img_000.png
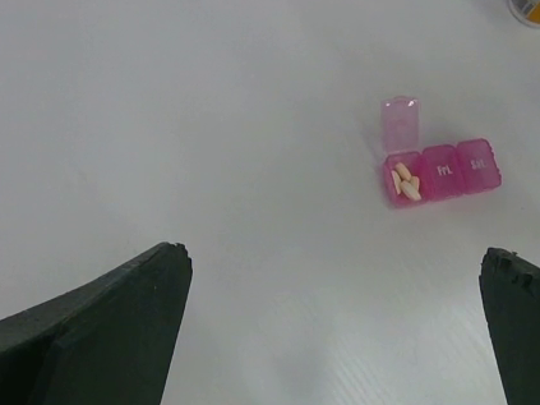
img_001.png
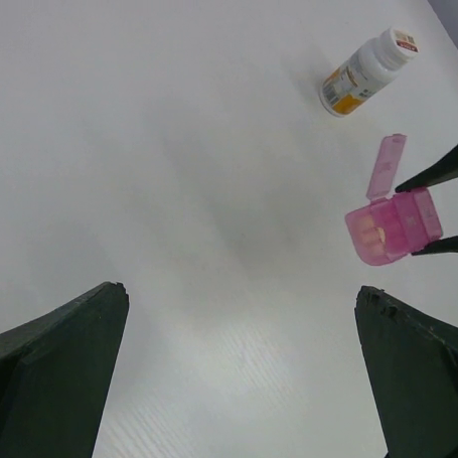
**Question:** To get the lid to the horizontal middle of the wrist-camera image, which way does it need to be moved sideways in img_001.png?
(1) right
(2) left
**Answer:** (2) left

